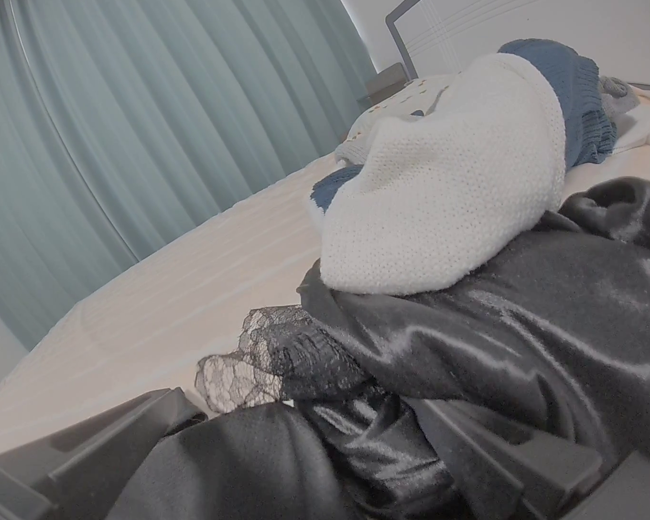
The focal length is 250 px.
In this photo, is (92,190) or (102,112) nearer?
(102,112)

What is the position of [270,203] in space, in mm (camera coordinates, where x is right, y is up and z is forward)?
(-128, 136, 580)

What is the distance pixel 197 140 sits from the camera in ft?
3.556

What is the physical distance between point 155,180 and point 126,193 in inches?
7.49

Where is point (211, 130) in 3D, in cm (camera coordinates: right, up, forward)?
(-55.3, 67.0, 108.9)

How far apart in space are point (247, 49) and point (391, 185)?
4.627 feet

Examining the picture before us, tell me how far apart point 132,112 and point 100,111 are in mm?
202

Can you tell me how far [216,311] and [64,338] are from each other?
25.09 inches

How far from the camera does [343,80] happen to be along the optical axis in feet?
3.968

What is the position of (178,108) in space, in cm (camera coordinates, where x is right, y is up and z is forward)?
(-70.9, 78.2, 99.9)

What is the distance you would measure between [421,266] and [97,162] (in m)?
1.612

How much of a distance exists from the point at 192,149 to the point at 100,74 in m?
0.719

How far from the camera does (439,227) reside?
0.087 m

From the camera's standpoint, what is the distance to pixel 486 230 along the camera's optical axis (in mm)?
81

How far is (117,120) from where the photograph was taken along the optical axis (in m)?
0.910

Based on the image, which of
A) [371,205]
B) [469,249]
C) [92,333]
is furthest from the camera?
[92,333]

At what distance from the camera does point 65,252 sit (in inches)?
40.17

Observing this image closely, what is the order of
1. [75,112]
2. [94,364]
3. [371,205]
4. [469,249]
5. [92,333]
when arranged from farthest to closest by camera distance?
[75,112]
[92,333]
[94,364]
[371,205]
[469,249]

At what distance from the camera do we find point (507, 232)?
0.079 metres

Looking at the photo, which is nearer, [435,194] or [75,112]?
[435,194]

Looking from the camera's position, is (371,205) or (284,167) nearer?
(371,205)

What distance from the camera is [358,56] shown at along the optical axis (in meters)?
1.173

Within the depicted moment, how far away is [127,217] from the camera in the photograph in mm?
1095
